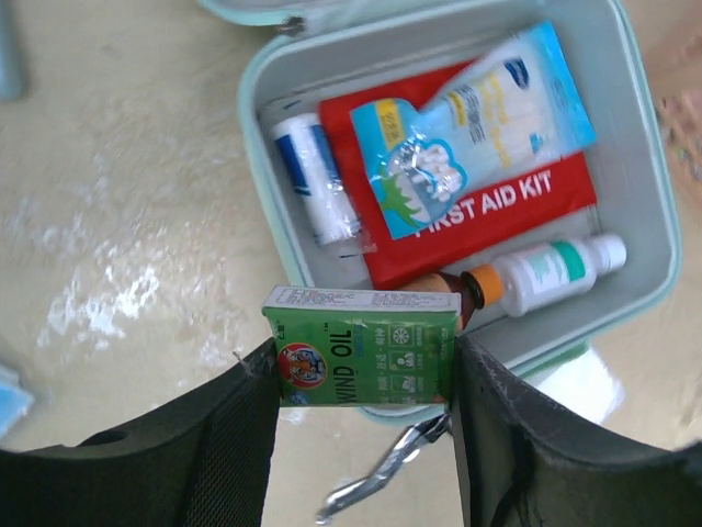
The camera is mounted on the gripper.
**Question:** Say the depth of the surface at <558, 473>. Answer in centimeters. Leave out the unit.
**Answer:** 5.4

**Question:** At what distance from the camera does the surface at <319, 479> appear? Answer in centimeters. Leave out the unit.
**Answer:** 35.1

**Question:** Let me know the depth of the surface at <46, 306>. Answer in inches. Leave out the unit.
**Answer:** 12.3

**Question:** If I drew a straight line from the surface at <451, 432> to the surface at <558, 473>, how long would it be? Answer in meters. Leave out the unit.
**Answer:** 0.332

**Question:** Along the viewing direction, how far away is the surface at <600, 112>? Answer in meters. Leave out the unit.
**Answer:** 0.327

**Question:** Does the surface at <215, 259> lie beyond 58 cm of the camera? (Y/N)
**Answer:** N

